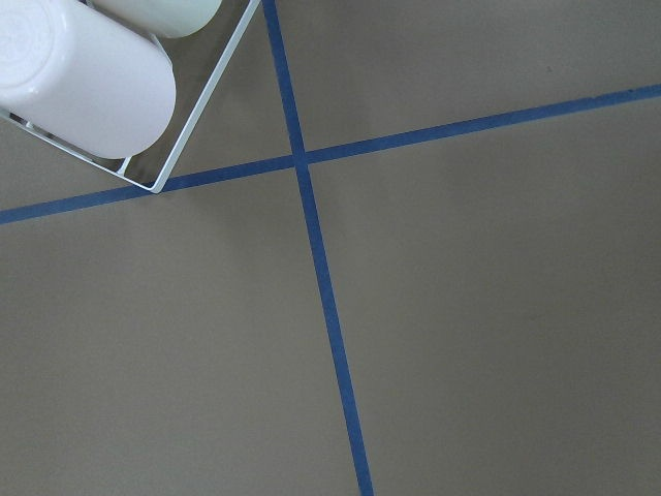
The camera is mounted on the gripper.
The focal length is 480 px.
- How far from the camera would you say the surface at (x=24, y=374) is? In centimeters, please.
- 35.8 centimeters
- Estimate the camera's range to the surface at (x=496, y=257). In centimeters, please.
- 36.8 centimeters
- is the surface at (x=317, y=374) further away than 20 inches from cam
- nope
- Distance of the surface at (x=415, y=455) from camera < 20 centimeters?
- nope
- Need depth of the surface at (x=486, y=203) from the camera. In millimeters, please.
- 370 millimeters
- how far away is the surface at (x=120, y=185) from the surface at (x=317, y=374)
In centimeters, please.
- 20.8 centimeters
